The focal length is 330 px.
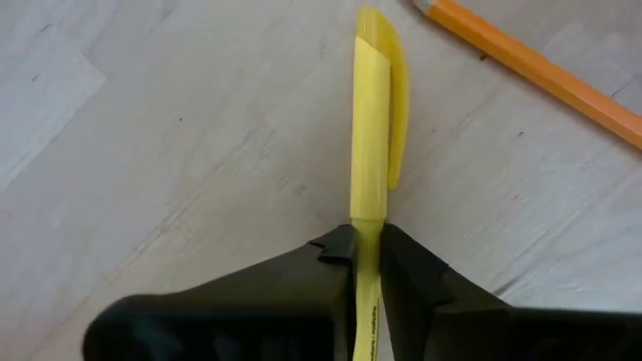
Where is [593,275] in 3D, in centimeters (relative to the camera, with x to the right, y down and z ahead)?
(8.9, 3.0, 10.7)

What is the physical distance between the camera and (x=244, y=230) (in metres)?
0.11

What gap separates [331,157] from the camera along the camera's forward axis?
105mm

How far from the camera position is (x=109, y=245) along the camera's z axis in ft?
0.35

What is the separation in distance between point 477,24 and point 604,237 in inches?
3.16

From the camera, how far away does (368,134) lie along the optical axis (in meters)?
0.10

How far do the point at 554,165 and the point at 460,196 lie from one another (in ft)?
0.10

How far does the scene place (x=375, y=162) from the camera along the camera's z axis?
0.10m

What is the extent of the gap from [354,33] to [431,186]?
2.13 inches

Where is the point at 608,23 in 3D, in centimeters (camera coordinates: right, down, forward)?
(8.8, -5.0, 10.0)

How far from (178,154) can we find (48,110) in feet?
0.15

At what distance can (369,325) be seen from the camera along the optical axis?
9.9cm

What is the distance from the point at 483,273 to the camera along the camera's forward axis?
0.11 metres

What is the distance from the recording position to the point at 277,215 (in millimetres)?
107
